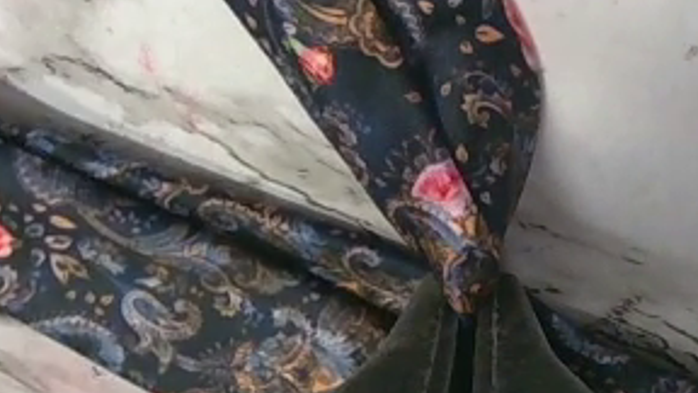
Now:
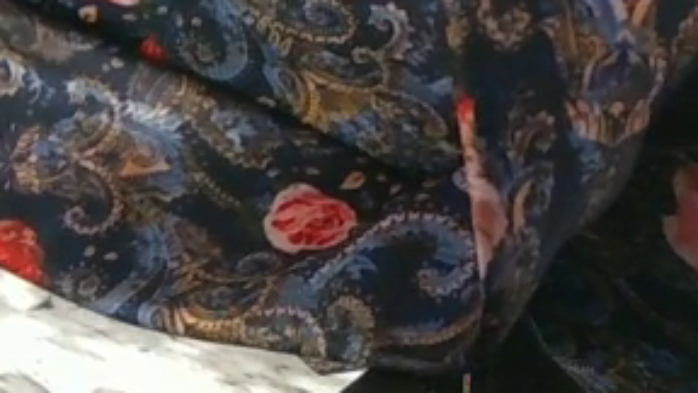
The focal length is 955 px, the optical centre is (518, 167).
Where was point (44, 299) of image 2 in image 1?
out of view
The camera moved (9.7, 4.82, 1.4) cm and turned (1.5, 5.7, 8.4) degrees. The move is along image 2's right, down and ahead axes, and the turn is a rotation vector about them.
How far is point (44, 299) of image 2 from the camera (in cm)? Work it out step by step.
In image 1: out of view, so can't triangulate
Estimated depth ≈ 17.2 cm
